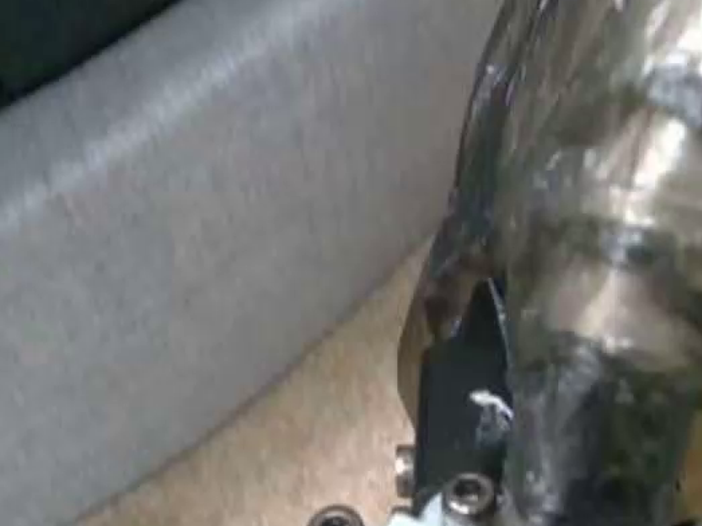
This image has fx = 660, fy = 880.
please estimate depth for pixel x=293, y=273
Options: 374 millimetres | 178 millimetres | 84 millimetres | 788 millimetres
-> 374 millimetres
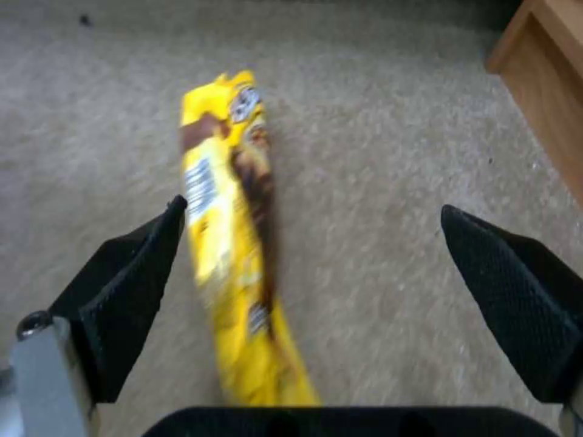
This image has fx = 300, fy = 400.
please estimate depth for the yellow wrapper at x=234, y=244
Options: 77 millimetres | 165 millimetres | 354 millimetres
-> 165 millimetres
